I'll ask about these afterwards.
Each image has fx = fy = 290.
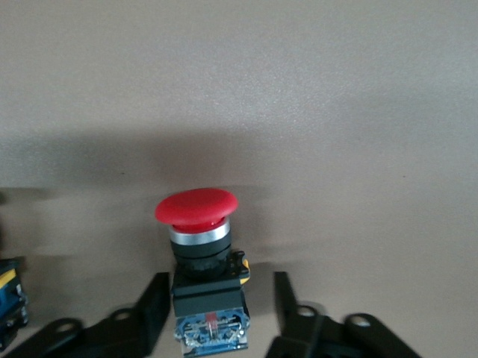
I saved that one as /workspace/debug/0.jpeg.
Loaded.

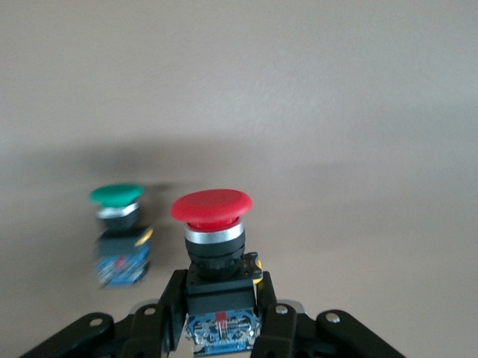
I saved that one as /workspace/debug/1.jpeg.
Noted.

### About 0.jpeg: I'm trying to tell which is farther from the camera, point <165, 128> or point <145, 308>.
point <165, 128>

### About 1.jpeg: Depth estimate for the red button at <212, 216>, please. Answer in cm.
about 12.9 cm

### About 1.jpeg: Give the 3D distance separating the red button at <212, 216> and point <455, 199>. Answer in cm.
about 26.5 cm

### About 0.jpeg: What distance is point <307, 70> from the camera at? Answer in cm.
about 15.0 cm

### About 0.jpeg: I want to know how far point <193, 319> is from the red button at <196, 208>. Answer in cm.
about 5.5 cm

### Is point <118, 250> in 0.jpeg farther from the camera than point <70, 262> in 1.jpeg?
nope

